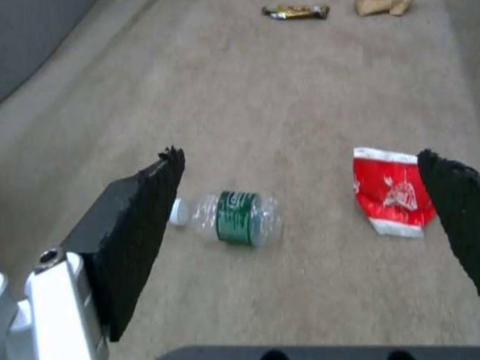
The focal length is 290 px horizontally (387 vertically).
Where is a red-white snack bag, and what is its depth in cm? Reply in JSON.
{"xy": [393, 191], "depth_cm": 42.4}
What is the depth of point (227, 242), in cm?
45.6
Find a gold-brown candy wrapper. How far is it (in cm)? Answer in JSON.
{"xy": [296, 12], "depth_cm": 85.5}
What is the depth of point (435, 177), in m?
0.112
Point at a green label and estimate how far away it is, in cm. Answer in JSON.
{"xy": [227, 219], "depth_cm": 41.4}
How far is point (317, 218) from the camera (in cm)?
47.1
